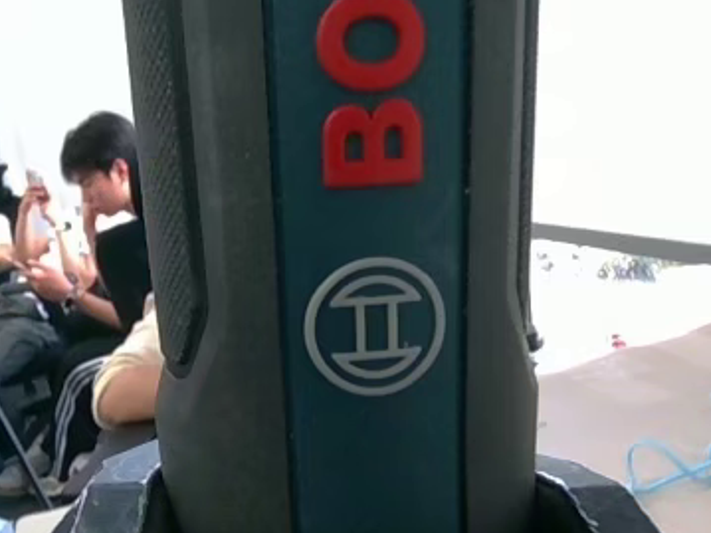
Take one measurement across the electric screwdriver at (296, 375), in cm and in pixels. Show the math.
True span ≈ 3.3 cm
Endpoints: (165, 375), (533, 375)
Span in the image = 533 - 165 = 368 px
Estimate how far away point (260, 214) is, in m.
0.061
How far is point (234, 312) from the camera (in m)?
0.064
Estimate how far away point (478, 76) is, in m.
0.059
